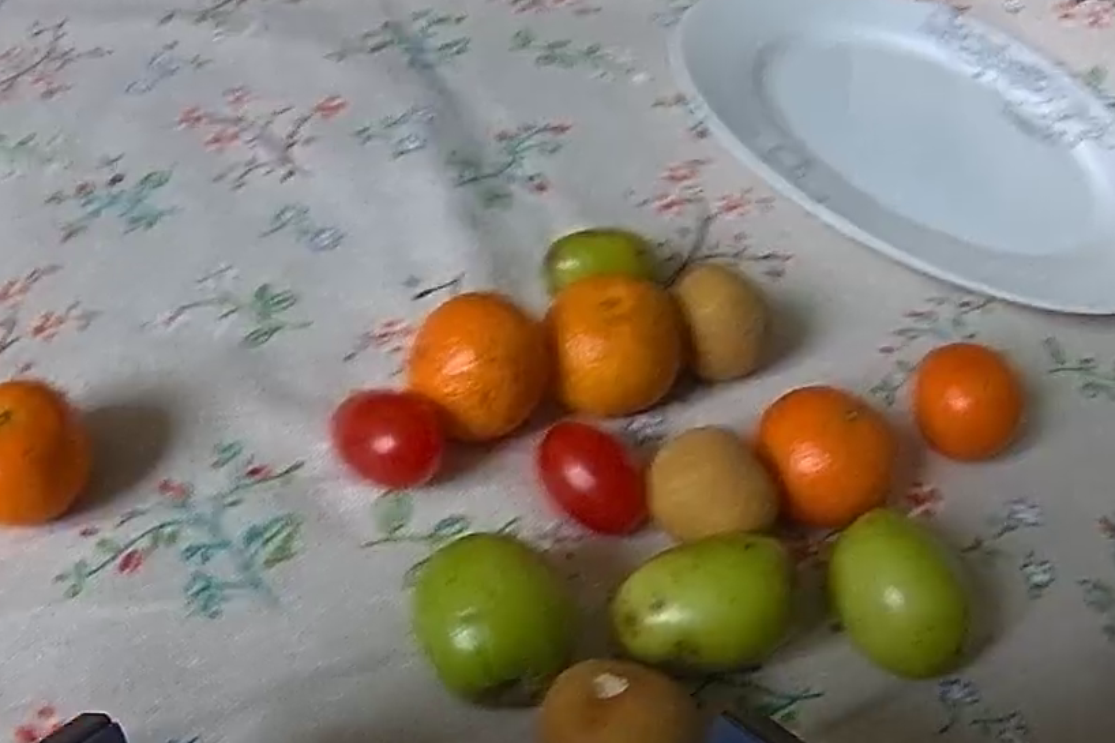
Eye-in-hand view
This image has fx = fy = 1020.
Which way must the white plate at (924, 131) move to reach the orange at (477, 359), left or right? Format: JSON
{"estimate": "left"}

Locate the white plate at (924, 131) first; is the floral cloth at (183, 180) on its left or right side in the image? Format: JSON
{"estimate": "left"}

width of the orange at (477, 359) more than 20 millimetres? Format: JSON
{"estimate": true}

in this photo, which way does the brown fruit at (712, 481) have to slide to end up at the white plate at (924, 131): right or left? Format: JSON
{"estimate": "right"}

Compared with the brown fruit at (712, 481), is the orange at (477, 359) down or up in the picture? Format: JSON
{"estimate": "up"}

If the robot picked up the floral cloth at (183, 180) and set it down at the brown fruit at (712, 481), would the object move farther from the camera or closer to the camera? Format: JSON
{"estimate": "closer"}

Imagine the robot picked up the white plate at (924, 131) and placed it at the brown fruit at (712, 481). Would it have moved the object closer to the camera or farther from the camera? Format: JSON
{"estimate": "closer"}

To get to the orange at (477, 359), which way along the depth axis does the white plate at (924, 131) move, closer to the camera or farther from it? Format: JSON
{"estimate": "closer"}

